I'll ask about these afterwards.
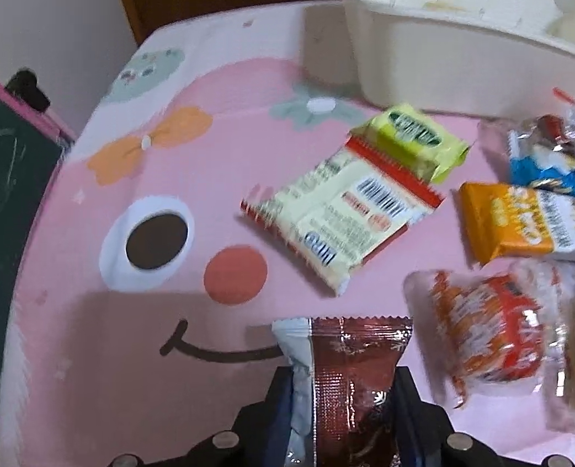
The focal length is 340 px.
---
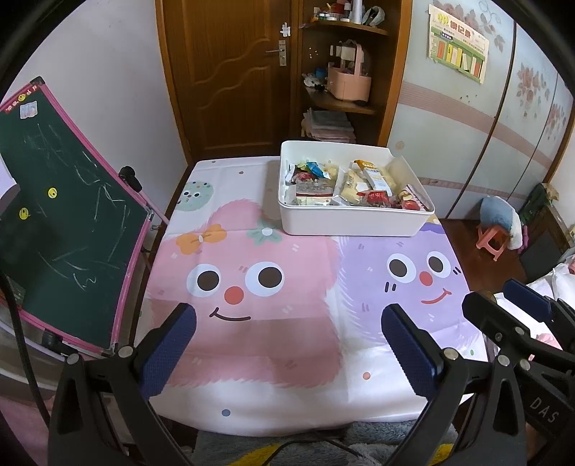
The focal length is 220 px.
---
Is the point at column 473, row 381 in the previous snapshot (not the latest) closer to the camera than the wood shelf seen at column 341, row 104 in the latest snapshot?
Yes
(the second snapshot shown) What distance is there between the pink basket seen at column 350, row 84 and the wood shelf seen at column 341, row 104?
12 cm
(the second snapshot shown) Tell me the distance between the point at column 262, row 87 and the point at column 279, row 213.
124 cm
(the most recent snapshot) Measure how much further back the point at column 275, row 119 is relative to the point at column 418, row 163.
40 cm
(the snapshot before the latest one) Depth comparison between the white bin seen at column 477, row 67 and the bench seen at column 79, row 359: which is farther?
The white bin
